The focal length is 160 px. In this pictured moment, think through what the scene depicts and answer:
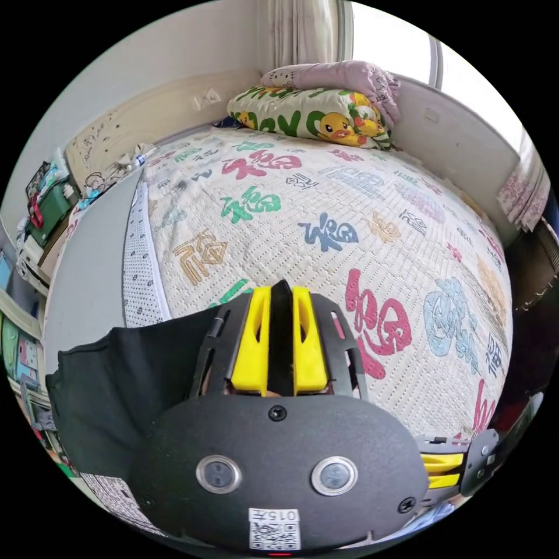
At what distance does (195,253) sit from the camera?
26.1 centimetres

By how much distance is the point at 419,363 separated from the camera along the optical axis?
166 mm

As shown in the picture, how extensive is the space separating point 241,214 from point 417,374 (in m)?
0.412

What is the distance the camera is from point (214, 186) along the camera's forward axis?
1.238 ft

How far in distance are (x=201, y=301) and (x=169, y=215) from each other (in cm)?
27.2

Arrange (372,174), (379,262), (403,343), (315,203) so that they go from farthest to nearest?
(372,174) > (315,203) > (379,262) > (403,343)

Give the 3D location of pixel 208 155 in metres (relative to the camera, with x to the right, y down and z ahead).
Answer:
(-0.337, -0.589, 0.554)

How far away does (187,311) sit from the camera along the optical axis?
209mm

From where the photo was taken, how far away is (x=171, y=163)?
0.565m

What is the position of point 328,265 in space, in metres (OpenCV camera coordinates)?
(0.071, -0.031, 0.248)

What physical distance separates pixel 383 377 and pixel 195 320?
0.840ft

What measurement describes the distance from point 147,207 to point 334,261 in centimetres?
53.9

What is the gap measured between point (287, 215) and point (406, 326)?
0.287 m

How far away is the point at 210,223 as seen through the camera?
298 mm

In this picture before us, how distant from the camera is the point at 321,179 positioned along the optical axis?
1.301 feet

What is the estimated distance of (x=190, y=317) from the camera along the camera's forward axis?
198 mm

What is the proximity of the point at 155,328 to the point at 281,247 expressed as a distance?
0.233 meters

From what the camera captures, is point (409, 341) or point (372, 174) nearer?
point (409, 341)

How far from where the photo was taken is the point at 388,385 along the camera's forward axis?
0.158 m

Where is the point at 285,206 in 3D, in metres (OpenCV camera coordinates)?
(0.004, -0.167, 0.323)

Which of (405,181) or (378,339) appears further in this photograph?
(405,181)

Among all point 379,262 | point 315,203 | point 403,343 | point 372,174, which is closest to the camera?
point 403,343

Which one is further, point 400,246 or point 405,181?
point 405,181
